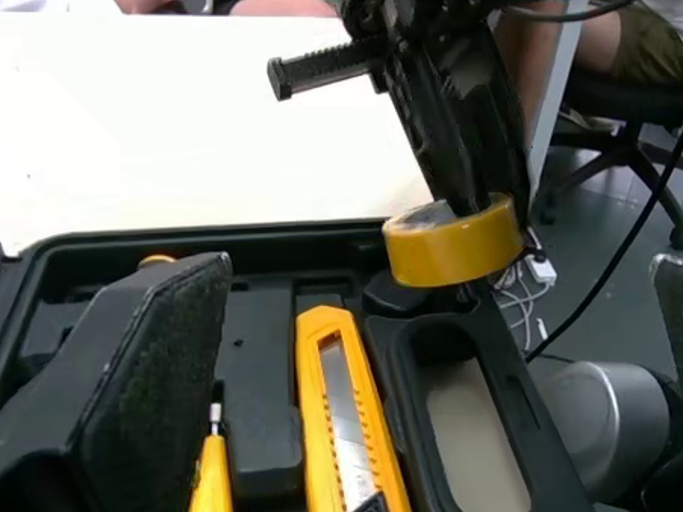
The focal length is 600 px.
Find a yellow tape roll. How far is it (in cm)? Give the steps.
Pixel: (438, 249)
Opposite edges: (389, 255), (517, 228)
Apparent span = √((517 − 389)² + (255 − 228)²) = 131 px
Real span ≈ 4.7 cm
Distance from the camera = focal length × real span / apparent span = 600 × 4.7 / 131 = 21.5 cm
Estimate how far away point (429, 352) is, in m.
0.244
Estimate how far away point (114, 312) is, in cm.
6.8
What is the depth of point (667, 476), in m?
0.351
